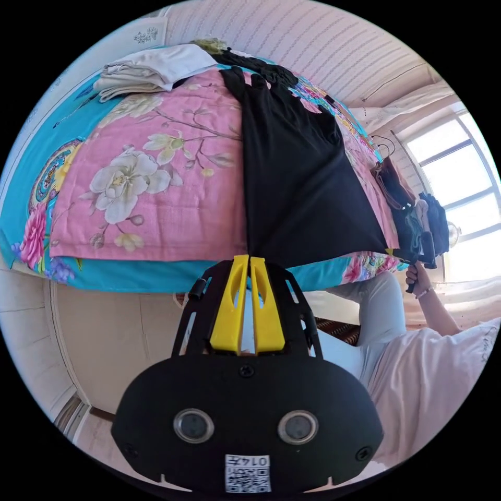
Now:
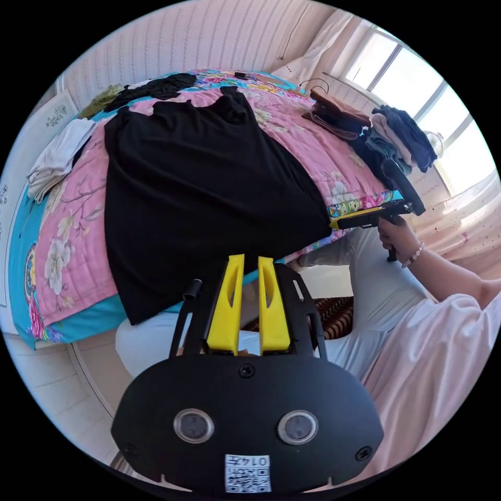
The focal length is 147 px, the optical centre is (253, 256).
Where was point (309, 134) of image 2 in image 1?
[374, 193]
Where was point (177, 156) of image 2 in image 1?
[307, 163]
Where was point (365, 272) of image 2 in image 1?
[374, 310]
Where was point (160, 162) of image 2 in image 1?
[296, 158]
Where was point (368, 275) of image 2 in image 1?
[376, 313]
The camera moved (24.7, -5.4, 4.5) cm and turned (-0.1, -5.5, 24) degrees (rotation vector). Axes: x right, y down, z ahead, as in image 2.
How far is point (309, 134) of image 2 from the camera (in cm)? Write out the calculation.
Match in image 1: (374, 193)
Lens distortion: too large to triangulate
Estimated depth: about 44.6 cm
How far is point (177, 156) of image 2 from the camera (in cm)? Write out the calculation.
Match in image 1: (307, 163)
Lens distortion: too large to triangulate
Estimated depth: about 28.0 cm
